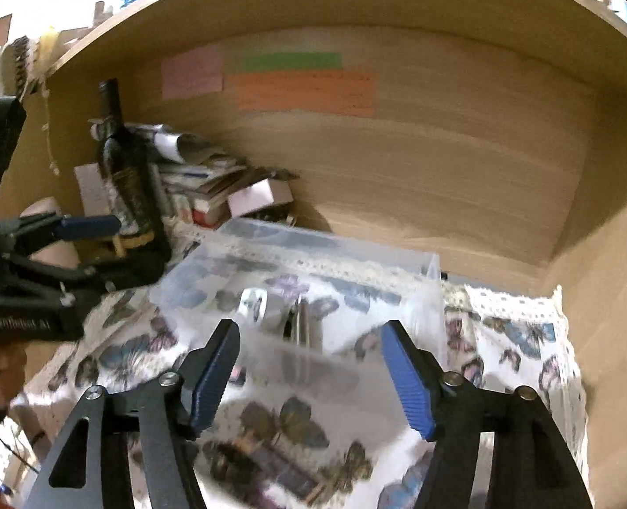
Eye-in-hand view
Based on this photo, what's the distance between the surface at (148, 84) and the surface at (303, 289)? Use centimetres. 49.0 centimeters
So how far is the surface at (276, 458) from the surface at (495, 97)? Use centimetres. 44.2 centimeters
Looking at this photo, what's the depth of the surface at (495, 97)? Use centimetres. 23.9 centimeters
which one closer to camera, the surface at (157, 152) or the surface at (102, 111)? the surface at (102, 111)
